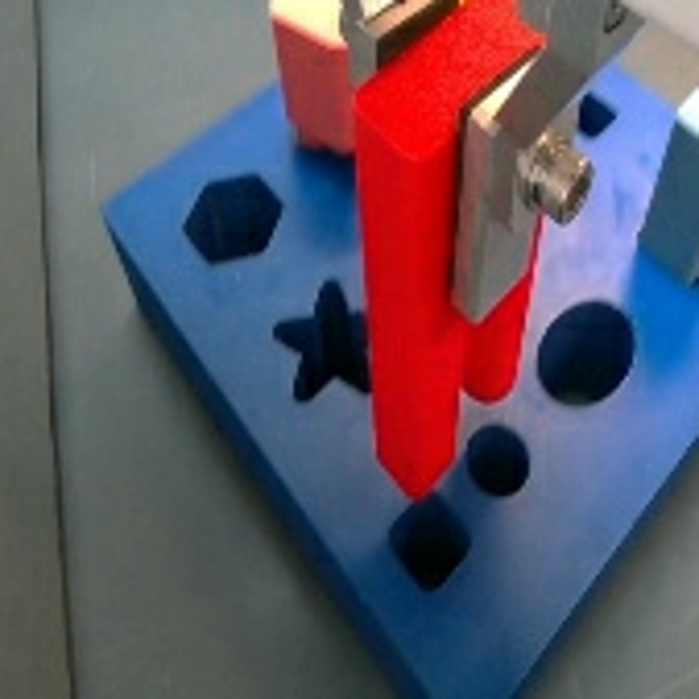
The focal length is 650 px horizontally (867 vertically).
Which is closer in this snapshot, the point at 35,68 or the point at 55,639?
the point at 55,639

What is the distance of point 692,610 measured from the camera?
0.242 m

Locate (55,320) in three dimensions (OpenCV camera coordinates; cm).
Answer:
(-14.6, -1.1, 33.4)

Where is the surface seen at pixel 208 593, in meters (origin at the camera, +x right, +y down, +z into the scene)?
(-0.056, 0.074, 0.263)

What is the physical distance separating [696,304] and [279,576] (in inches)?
7.36

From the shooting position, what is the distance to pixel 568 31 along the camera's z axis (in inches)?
3.78

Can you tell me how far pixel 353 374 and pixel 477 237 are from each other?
0.555ft

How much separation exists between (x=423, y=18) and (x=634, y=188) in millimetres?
183

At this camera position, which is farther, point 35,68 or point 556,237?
point 35,68

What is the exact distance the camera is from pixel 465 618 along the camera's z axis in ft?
0.656

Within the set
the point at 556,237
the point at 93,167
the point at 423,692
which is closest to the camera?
the point at 423,692

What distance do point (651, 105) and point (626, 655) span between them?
193 mm

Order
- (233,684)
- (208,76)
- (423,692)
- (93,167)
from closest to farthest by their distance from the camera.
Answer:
(423,692)
(233,684)
(93,167)
(208,76)

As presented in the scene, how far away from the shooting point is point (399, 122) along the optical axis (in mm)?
121

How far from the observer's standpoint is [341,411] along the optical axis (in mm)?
238

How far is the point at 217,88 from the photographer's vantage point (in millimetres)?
411

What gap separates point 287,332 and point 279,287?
1.5cm

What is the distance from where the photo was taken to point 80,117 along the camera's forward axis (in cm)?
40.7

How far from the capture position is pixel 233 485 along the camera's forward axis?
0.931 ft

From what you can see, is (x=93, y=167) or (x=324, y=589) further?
(x=93, y=167)

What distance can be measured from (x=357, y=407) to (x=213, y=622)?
8.8 cm

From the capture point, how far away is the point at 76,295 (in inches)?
13.43

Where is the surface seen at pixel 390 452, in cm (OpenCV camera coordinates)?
(1.2, 2.3, 18.8)
